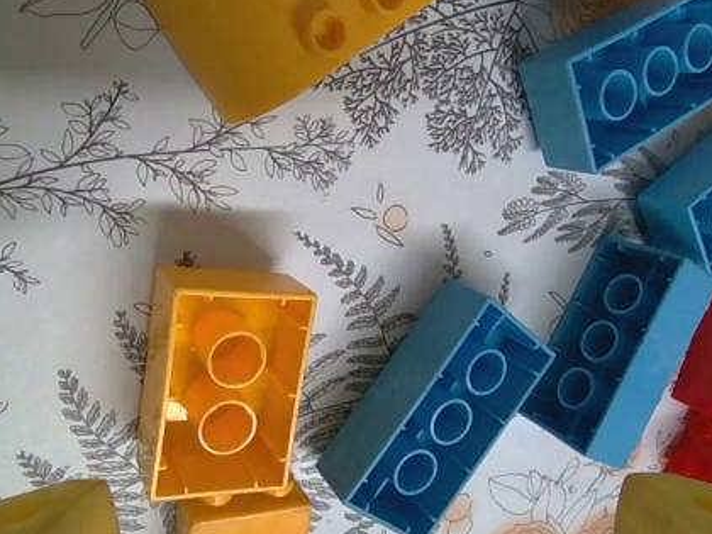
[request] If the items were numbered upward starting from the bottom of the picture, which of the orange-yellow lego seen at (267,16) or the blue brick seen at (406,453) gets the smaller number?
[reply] The blue brick.
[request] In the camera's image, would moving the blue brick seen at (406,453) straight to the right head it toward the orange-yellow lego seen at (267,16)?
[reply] No.
